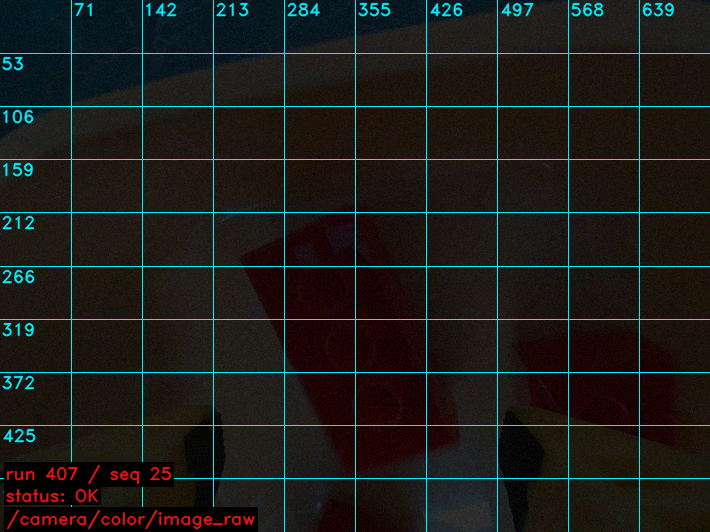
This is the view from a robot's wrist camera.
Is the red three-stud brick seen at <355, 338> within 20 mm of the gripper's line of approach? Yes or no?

Yes

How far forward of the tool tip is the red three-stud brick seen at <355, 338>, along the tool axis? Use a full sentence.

Depth-wise, along the approach, the red three-stud brick seen at <355, 338> lies in front of the fingers by 19 mm.

